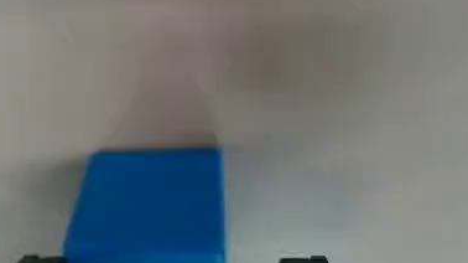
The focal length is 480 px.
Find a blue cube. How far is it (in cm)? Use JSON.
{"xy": [145, 254], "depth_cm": 14.1}
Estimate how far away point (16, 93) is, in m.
0.168
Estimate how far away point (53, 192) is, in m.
0.193
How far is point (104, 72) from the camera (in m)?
0.164
